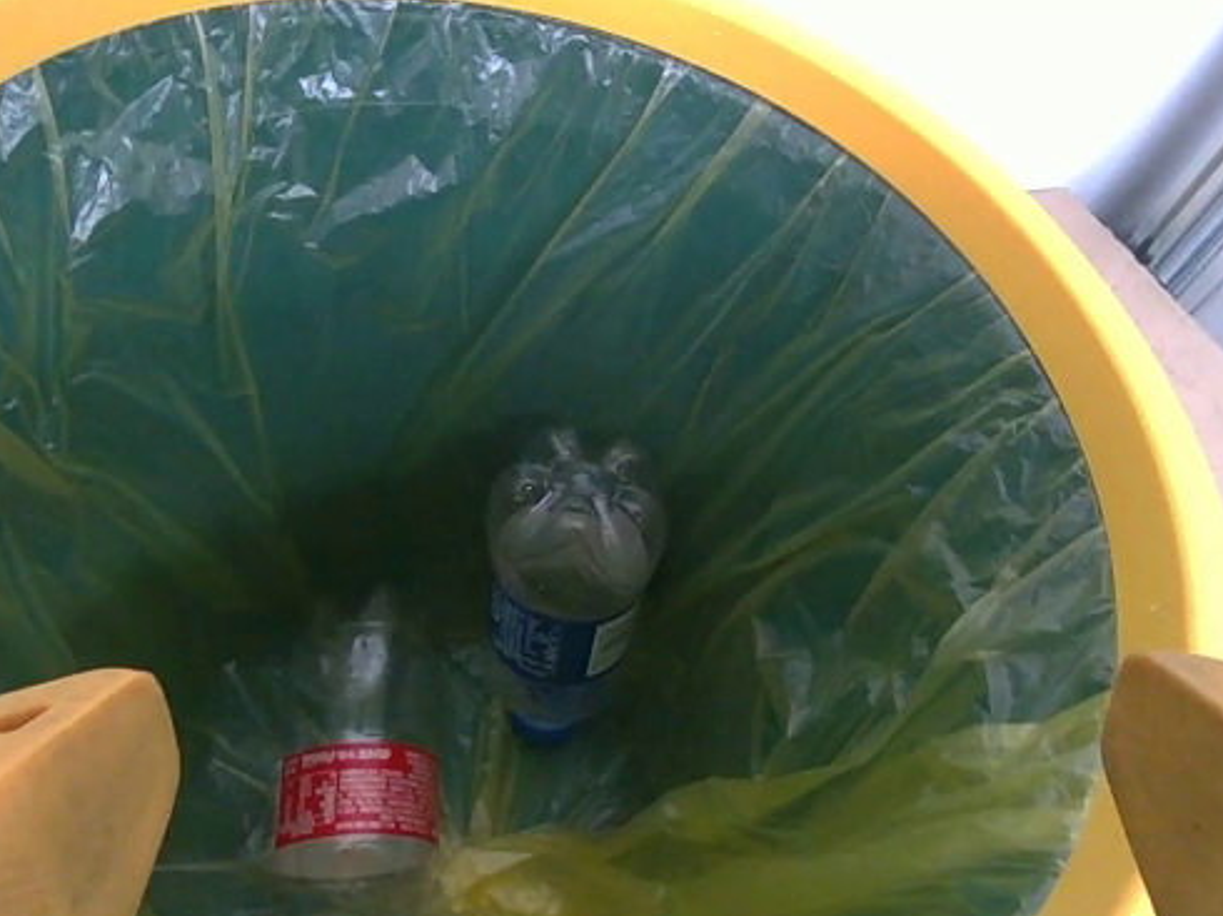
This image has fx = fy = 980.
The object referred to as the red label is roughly 5 centimetres long.
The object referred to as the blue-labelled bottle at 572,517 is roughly 11 centimetres long.
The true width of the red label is 3 centimetres.
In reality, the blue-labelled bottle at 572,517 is 5 centimetres wide.
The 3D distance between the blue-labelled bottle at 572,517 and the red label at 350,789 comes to 12 centimetres.
